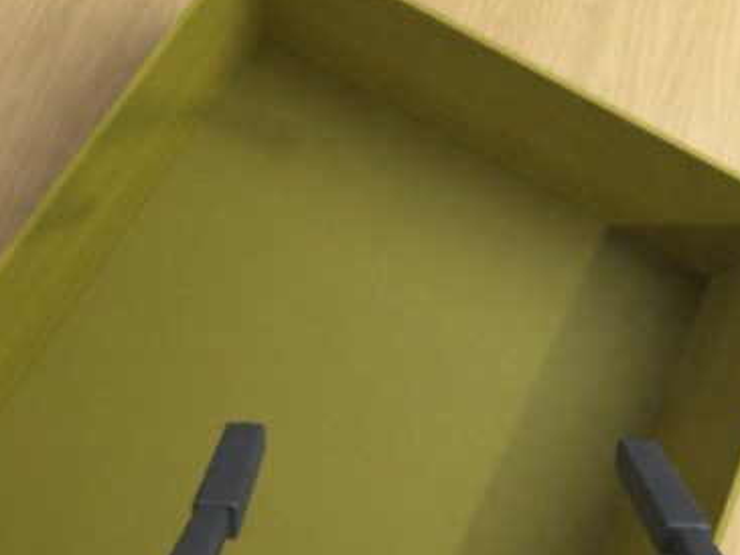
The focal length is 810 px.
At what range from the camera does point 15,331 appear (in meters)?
0.268

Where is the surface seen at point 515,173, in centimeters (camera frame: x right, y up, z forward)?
(6.2, 4.5, 33.9)

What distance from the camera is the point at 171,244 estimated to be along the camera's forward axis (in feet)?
1.040

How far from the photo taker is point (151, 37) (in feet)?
1.119

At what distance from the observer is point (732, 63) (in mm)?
370

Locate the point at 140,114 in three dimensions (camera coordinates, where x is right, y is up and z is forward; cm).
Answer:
(-7.7, 5.5, 26.7)

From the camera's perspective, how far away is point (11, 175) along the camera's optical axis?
320 millimetres

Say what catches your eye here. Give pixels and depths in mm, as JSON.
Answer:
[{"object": "bin", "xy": [380, 351], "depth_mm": 316}]

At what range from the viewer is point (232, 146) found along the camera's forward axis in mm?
330

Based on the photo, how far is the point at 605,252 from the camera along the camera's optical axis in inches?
13.24

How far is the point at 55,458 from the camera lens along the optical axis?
29.3 centimetres
